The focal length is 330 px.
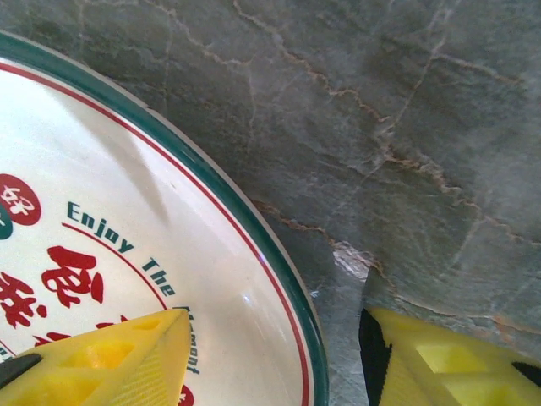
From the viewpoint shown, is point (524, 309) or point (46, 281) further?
point (46, 281)

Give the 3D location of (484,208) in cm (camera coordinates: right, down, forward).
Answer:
(4.9, 0.1, 7.3)

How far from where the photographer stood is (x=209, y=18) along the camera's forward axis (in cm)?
7.0

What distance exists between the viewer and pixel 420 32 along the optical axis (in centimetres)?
6.2

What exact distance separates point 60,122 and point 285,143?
0.175 ft

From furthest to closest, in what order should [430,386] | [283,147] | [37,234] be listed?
[37,234] → [283,147] → [430,386]

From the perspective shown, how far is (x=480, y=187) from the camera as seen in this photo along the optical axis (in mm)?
72

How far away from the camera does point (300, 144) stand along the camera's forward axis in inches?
3.02

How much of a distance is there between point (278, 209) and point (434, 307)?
49mm

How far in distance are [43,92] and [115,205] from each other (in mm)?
31

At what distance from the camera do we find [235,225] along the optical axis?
0.077 m

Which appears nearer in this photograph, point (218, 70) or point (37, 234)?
point (218, 70)

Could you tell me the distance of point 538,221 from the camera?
7.2 centimetres

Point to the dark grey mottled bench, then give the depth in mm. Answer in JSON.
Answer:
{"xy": [406, 127], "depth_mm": 70}

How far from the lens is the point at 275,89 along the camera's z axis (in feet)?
0.239

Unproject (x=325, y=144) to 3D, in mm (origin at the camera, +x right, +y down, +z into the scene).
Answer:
(13, -13, 75)

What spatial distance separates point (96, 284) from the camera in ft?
0.351
